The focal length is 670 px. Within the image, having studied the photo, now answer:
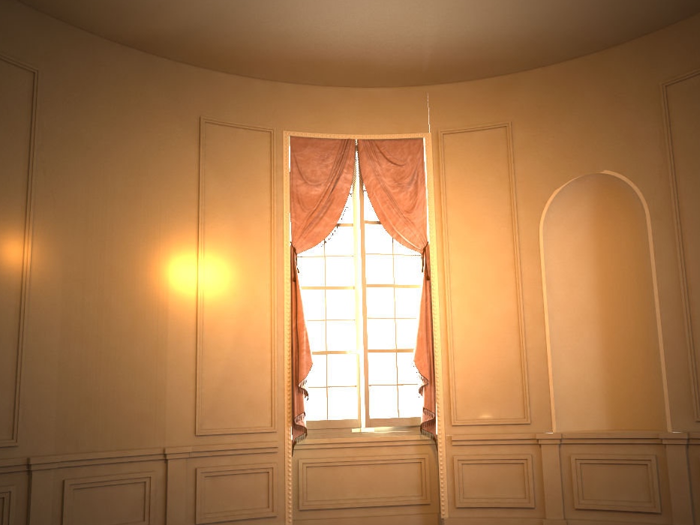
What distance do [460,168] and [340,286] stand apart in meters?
1.61

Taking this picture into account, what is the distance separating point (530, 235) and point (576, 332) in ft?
3.25

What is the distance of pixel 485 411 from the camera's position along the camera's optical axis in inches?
230

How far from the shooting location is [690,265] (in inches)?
204

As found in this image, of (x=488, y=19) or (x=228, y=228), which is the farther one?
(x=228, y=228)

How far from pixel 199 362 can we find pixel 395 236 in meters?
2.13

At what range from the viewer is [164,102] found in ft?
19.7

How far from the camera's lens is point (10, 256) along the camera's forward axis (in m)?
4.90

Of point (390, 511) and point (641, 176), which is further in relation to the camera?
point (390, 511)

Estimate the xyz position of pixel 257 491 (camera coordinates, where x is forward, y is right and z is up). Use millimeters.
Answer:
(5653, -789, -1961)

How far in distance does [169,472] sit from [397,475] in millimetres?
2036

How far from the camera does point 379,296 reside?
249 inches

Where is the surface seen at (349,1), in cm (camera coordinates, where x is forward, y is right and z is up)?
(527, 0, 202)

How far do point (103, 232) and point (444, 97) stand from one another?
133 inches

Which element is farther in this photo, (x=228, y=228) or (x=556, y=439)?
(x=228, y=228)

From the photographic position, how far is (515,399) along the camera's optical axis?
228 inches

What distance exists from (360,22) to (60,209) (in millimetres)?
2793

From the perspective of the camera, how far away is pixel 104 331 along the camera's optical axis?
5.31m

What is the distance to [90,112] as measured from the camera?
556 cm

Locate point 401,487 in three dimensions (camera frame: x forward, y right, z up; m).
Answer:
(6.03, 0.48, -2.08)

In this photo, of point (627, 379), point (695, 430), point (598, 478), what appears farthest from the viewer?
point (627, 379)

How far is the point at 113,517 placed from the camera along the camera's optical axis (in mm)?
5083

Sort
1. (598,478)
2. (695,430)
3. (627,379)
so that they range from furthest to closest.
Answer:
1. (627,379)
2. (598,478)
3. (695,430)
